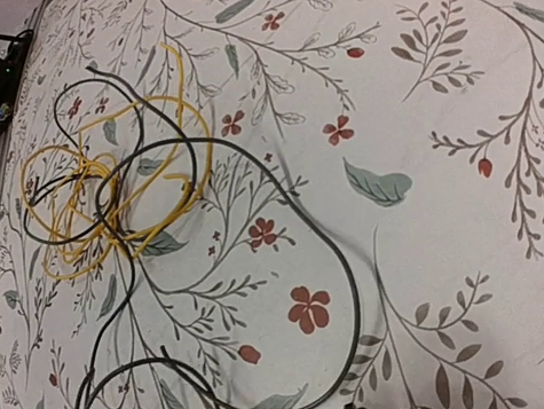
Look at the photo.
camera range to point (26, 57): 44.3 cm
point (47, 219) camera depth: 25.0 cm
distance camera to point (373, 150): 13.9 cm
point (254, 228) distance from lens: 15.4 cm
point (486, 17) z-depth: 13.0 cm
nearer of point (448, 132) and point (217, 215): Point (448, 132)
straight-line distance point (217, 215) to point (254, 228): 2.1 cm
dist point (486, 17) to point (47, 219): 28.8 cm
